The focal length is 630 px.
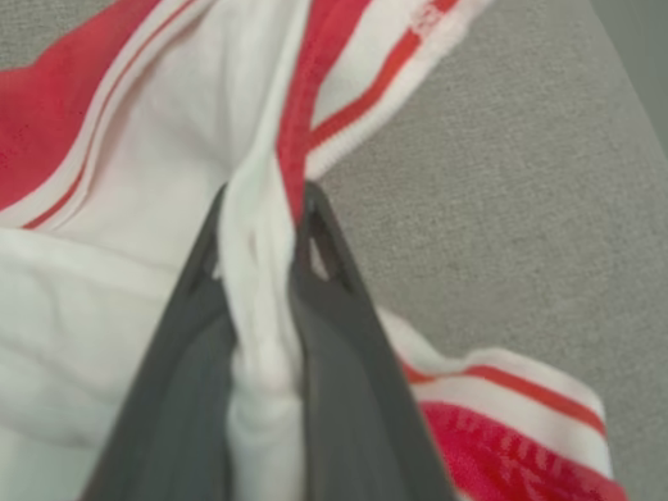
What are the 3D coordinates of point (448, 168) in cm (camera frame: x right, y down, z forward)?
(4.5, -3.3, 25.5)

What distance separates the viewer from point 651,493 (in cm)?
23.5

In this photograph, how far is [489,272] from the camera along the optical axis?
24.7 cm

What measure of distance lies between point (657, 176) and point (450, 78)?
98mm

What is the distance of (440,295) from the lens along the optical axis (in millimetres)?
241

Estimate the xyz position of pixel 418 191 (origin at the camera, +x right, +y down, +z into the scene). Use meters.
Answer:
(0.033, -0.024, 0.249)

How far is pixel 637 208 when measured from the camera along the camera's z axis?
27.2cm

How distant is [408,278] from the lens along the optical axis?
9.43 inches

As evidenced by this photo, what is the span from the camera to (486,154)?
0.855ft

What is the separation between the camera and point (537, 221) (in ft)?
0.846

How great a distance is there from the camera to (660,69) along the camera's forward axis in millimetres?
691

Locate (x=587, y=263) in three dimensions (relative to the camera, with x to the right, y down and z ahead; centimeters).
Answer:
(9.9, 0.4, 25.8)

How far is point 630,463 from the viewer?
9.28 inches
